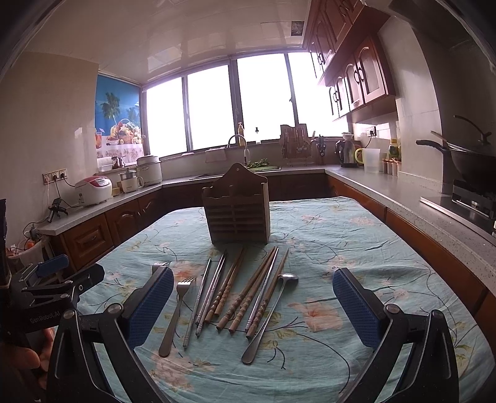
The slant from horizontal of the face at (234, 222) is 89 degrees.
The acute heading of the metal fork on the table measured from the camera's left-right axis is 89 degrees.
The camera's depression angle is 14 degrees.
